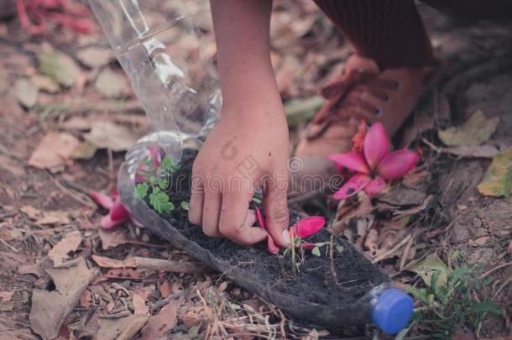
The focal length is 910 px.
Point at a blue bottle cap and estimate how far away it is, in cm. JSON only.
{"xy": [393, 311], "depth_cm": 60.5}
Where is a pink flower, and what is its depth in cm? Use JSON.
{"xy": [373, 164], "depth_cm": 77.1}
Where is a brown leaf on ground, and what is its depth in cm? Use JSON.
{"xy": [149, 264], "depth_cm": 71.2}
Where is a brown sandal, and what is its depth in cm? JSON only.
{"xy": [364, 103], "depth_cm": 84.9}
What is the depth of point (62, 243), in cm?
74.5
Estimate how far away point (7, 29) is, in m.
1.063
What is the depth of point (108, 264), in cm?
72.4
